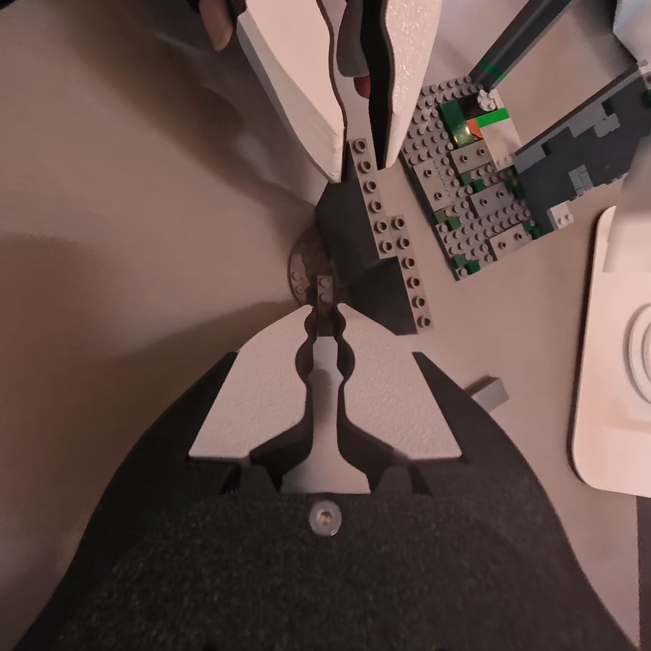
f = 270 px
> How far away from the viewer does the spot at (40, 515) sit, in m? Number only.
0.122
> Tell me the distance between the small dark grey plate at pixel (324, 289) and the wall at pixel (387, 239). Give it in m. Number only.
0.047
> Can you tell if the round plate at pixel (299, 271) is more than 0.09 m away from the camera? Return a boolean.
true
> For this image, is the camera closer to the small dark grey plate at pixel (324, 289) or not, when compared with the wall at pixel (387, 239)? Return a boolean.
false
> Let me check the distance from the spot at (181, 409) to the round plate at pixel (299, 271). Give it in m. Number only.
0.103
